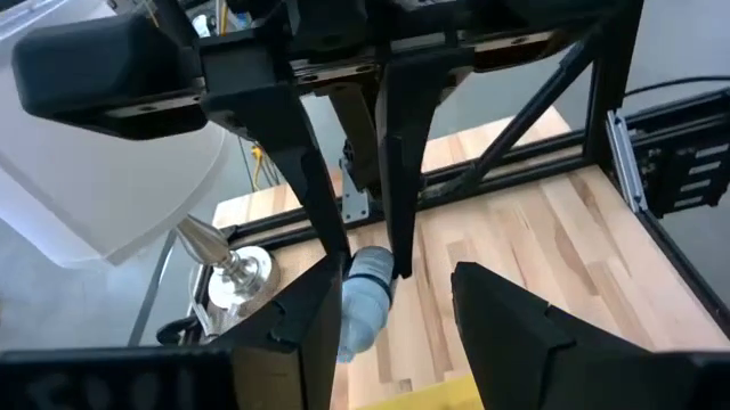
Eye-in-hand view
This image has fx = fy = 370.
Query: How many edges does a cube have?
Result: A cube has 12 edges.
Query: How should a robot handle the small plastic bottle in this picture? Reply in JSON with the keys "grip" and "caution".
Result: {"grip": "Hold it gently around the sides of its body", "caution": "Avoid squeezing hard, since thin plastic can dent or slip"}
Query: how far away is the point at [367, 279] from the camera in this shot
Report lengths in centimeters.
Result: 11.9 cm.
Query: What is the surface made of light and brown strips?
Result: A wooden tabletop
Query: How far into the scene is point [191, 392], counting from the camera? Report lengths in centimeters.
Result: 3.6 cm.
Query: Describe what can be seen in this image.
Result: Black gripper fingers hold a small translucent bottle above a striped wooden work surface, with a black metal frame and a white lamp-like object nearby.
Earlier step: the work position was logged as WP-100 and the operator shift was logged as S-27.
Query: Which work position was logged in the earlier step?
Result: WP-100
